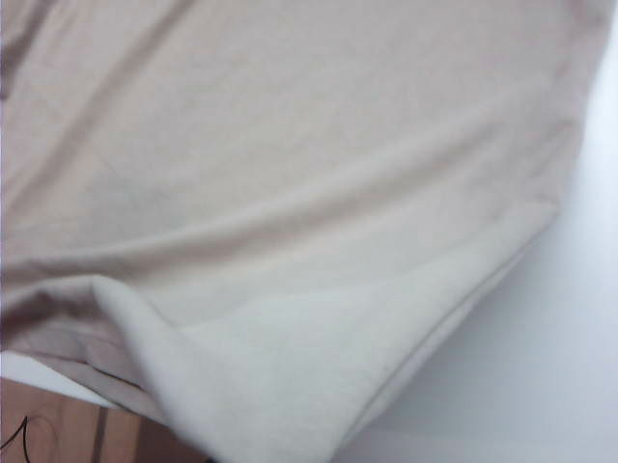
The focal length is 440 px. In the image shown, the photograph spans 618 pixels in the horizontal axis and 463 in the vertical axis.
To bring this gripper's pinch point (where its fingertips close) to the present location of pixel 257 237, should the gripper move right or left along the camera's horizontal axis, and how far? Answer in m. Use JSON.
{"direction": "left", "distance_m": 0.025}

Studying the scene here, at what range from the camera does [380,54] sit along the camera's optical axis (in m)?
0.251

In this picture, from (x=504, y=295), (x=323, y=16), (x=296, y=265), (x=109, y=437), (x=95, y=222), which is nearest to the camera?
(x=504, y=295)

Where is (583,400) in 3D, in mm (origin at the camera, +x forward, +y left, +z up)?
(175, -107, -68)

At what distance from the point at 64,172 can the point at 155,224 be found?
123mm

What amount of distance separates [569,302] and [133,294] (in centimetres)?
25.1

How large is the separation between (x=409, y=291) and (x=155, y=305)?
16.4 centimetres

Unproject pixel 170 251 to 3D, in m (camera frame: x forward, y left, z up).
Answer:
(0.288, 0.094, -0.014)

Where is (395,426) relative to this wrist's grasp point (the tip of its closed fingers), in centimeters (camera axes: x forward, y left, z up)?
(10.9, -4.6, -5.4)

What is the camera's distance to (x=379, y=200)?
232mm

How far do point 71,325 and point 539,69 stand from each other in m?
0.333

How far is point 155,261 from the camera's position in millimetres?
292

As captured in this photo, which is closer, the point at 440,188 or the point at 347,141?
the point at 440,188

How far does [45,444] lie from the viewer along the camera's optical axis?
1368mm

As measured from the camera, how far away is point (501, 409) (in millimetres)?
187

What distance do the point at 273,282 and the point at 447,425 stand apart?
0.114 m

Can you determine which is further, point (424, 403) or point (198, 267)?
point (198, 267)

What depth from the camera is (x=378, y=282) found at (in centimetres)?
22.4

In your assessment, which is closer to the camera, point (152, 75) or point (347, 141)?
point (347, 141)

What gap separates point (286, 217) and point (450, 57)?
4.87 inches

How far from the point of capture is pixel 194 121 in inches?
12.17

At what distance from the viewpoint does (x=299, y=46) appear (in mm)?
280

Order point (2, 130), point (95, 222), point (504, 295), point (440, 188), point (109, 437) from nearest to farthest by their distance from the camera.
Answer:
1. point (504, 295)
2. point (440, 188)
3. point (95, 222)
4. point (2, 130)
5. point (109, 437)

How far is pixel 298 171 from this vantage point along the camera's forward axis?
0.853 feet

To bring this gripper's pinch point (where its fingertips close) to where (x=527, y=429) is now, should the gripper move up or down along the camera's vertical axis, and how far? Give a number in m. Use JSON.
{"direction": "down", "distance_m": 0.045}

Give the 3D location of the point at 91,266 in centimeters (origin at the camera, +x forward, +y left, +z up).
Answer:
(31.9, 16.1, -2.7)

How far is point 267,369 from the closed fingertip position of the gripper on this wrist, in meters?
0.142
